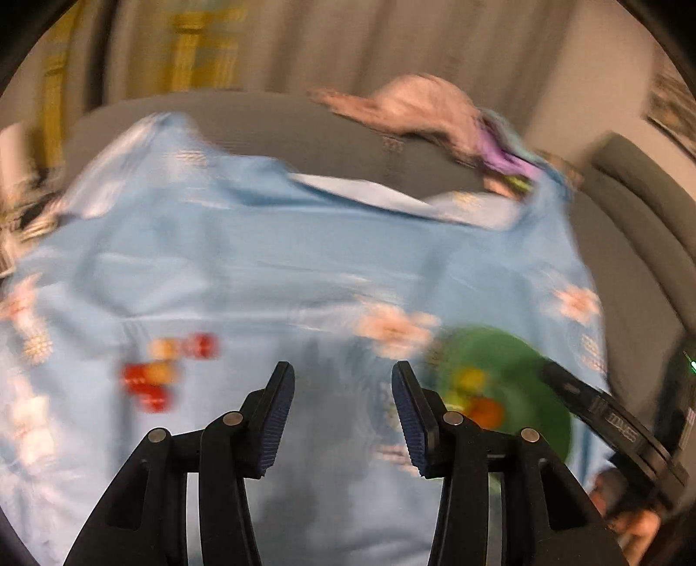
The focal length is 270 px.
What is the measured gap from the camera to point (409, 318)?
13.58 inches

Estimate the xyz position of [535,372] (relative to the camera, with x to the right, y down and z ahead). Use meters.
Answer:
(0.251, 0.099, 0.281)

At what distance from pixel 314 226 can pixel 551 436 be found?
49.2 cm

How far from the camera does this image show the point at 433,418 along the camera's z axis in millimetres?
77

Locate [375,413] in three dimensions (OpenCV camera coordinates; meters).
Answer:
(0.030, 0.119, 0.257)

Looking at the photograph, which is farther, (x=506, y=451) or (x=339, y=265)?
(x=339, y=265)

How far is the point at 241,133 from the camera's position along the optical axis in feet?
1.261

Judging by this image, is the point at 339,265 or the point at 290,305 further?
the point at 339,265

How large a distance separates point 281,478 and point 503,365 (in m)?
0.300

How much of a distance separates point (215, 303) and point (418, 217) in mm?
446

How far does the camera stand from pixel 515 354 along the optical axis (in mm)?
296

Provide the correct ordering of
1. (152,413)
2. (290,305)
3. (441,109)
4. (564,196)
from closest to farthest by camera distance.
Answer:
(152,413) → (290,305) → (441,109) → (564,196)

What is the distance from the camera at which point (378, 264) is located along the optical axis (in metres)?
0.421

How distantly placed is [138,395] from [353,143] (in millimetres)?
542

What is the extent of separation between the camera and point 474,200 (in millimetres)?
519

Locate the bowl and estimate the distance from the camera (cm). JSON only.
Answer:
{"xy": [522, 361], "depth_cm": 29.3}

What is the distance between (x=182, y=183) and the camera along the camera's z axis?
0.381 metres

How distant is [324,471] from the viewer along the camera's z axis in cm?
20.9
